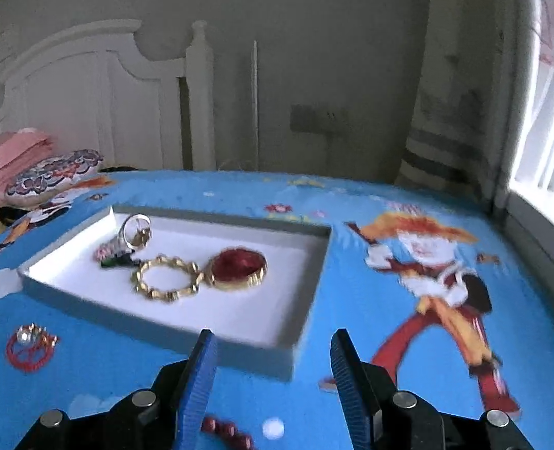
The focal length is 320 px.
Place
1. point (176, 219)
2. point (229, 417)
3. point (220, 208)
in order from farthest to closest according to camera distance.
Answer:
point (220, 208)
point (176, 219)
point (229, 417)

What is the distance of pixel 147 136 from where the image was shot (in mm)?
1104

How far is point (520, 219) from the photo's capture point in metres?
0.370

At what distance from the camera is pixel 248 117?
102.7 cm

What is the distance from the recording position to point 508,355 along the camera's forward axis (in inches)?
7.75

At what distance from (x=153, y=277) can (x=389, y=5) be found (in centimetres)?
99.7

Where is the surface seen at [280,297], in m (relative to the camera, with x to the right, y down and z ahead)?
(0.003, 0.063, 0.270)

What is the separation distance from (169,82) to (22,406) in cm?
107.8

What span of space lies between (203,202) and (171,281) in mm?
212

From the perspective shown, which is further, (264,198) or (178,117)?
(178,117)

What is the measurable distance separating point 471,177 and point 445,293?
47.6 cm

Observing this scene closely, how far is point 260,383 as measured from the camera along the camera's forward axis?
0.625ft

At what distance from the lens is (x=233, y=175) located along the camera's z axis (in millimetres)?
598

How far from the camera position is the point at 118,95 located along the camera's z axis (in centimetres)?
105.5

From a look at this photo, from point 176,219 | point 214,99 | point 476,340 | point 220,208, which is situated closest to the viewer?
point 476,340

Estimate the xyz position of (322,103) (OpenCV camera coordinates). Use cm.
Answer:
(14.3, -39.1, 96.4)

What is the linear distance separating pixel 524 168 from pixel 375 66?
0.621m

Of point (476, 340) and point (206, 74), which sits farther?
point (206, 74)

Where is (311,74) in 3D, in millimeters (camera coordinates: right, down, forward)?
(108, -481, 931)

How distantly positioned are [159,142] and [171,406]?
1.169m

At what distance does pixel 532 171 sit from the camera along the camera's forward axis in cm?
41.3

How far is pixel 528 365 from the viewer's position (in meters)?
0.182

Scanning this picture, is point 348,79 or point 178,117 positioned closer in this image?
point 348,79
